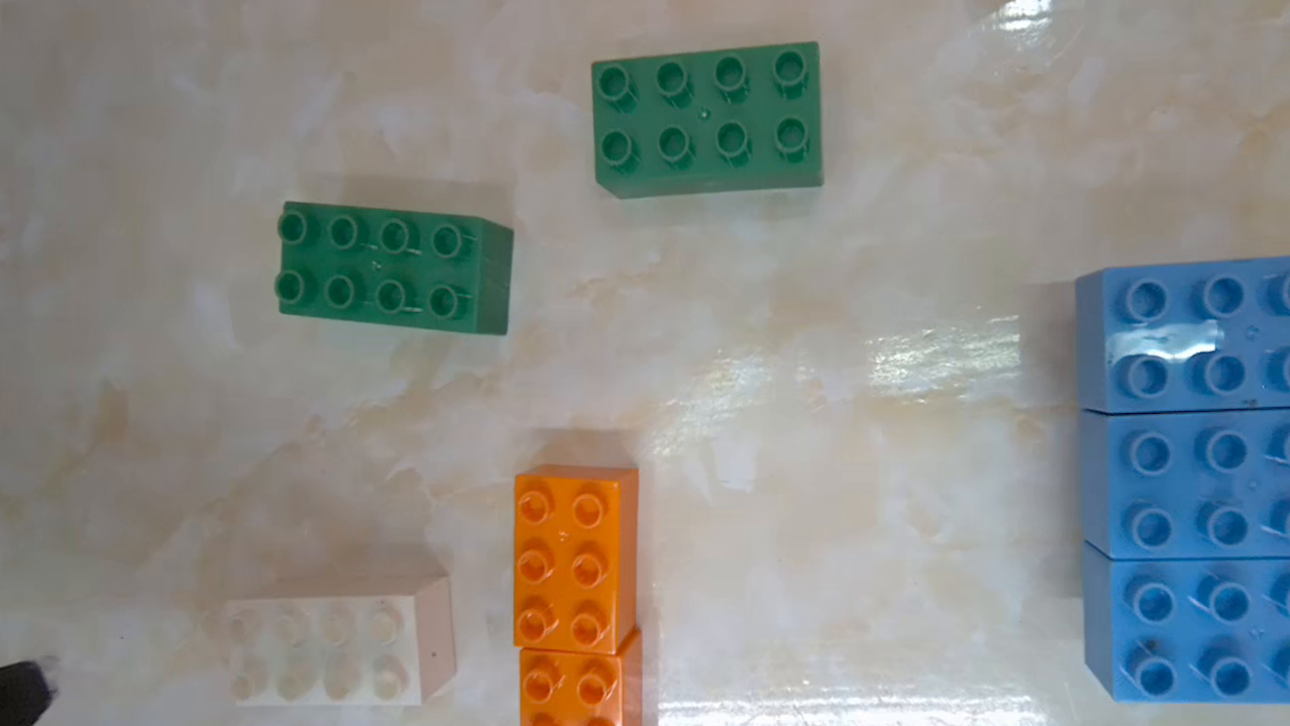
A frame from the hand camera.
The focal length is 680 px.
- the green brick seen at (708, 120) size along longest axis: 2.5 in
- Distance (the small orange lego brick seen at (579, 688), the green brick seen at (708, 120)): 6.1 in
